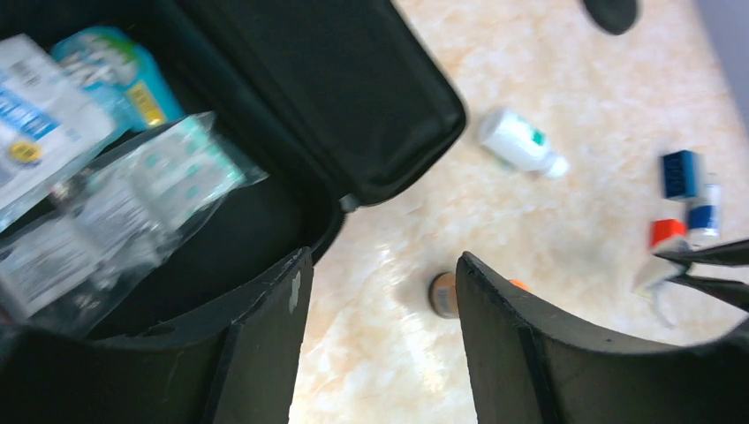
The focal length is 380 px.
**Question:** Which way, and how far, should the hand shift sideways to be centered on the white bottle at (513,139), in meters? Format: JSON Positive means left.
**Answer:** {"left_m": -0.137}

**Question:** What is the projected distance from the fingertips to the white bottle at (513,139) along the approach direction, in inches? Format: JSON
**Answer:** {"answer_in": 9.1}

